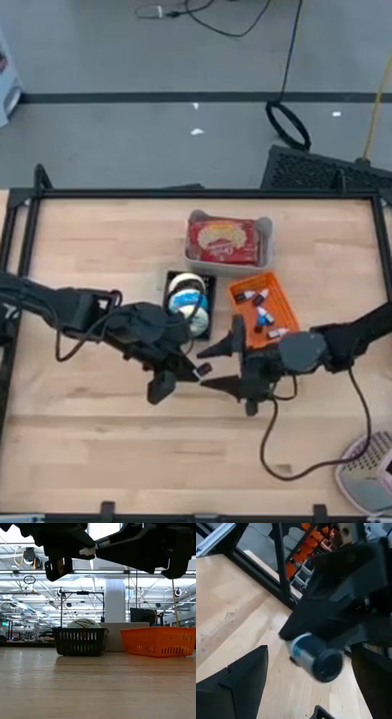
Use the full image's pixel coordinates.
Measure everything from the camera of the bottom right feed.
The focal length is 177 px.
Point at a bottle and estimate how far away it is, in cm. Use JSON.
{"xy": [314, 656], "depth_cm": 8.4}
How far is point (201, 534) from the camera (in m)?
0.47
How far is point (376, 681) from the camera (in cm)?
7.8
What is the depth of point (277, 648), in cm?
35.5
